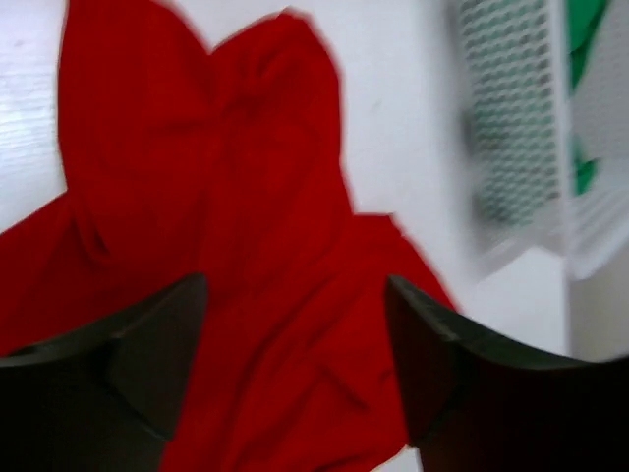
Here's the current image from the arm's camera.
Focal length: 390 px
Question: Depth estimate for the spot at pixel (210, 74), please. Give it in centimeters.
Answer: The estimated depth of the spot at pixel (210, 74) from the camera is 22.6 cm.

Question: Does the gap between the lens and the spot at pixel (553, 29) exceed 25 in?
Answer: Nope.

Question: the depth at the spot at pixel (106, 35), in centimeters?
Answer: From where the picture was taken, the spot at pixel (106, 35) is about 19.4 cm away.

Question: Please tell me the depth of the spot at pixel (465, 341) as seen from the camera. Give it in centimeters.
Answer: The spot at pixel (465, 341) is at a depth of 8.1 cm.

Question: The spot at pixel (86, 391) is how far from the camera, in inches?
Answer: The camera sees the spot at pixel (86, 391) at a depth of 2.8 in.

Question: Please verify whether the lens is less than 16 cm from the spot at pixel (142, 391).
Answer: Yep.

